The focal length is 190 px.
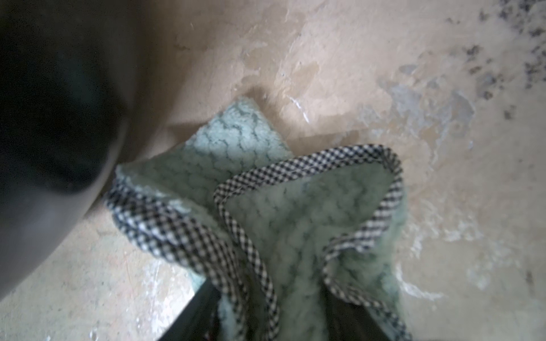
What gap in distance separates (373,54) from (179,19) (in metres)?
0.114

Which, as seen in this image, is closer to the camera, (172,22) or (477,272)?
(477,272)

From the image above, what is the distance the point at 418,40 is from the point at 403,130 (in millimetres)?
42

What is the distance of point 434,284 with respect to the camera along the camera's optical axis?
9.1 cm

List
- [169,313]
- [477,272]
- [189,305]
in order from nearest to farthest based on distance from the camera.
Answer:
[189,305] → [477,272] → [169,313]

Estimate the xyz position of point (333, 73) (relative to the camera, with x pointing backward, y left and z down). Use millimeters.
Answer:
(-100, -32, -47)

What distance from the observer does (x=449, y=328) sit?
0.293 feet

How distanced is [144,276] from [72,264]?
5.5 cm

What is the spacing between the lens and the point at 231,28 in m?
0.111

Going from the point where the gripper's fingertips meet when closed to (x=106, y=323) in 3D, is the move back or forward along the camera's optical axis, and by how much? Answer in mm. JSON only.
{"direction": "forward", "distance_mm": 27}

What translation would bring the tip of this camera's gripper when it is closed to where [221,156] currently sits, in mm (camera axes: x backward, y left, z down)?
(-4, 26, -57)

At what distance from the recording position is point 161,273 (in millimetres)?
116

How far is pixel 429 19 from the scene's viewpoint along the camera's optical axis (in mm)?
93

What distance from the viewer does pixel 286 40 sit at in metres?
0.105

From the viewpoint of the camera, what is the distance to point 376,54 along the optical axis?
0.097 m

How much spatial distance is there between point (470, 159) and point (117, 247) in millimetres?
200

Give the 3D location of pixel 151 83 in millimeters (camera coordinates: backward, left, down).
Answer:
(-119, 75, -50)

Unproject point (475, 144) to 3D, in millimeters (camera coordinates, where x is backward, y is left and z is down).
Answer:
(-89, -95, -11)

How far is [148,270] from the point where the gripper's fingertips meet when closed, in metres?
0.080

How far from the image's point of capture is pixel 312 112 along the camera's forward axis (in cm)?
10.2

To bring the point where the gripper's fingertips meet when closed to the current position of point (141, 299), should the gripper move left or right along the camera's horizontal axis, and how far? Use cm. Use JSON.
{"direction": "left", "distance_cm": 8.1}

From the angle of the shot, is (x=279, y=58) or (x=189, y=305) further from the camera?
(x=279, y=58)

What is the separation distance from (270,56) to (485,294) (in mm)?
150

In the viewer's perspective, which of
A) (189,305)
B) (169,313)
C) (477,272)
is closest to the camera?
(189,305)

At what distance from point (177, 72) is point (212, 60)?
0.93 inches

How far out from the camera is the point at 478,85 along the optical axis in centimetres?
8.9

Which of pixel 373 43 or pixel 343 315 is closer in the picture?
pixel 343 315
